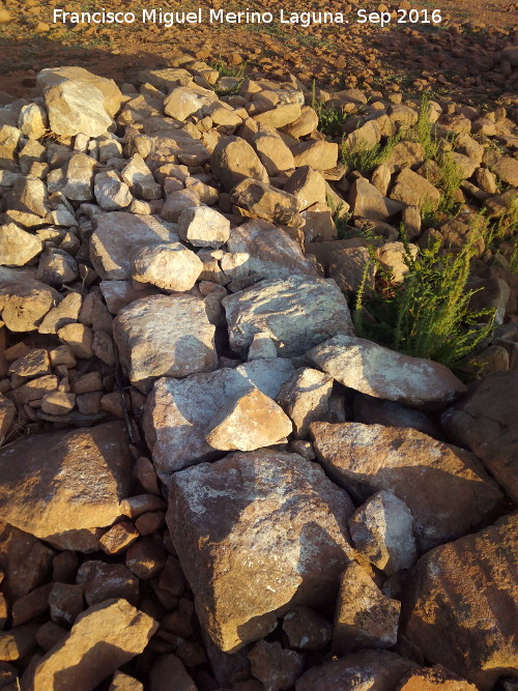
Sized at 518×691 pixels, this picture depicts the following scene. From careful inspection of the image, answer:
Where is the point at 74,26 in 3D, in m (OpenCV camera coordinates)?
(-2.89, -4.99, 9.34)

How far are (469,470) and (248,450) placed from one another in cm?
90

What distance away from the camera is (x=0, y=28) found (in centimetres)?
900

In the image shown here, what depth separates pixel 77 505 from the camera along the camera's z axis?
2395 mm

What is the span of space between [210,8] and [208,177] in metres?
8.23

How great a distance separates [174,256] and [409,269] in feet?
4.73

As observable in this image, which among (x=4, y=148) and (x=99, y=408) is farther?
(x=4, y=148)

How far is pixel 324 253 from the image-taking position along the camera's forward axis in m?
4.07

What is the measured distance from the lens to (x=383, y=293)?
381 cm

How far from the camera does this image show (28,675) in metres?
1.94

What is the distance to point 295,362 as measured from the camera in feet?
9.86

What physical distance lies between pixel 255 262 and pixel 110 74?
208 inches

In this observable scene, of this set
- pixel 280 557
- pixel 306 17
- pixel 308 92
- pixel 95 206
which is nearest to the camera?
pixel 280 557

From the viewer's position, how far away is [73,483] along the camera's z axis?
246cm

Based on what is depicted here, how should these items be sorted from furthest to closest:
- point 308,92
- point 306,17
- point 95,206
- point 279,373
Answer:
point 306,17 → point 308,92 → point 95,206 → point 279,373

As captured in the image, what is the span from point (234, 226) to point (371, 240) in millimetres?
1243

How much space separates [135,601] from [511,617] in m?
1.33

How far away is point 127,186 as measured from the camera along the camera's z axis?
396 cm

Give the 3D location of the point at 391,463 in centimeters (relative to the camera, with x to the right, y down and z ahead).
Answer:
(54, 48, 242)

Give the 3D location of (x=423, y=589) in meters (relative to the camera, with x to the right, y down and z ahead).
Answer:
(0.55, 0.83, 2.02)

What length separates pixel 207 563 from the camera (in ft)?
6.82

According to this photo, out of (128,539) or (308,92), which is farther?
(308,92)

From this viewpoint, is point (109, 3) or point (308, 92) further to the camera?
point (109, 3)
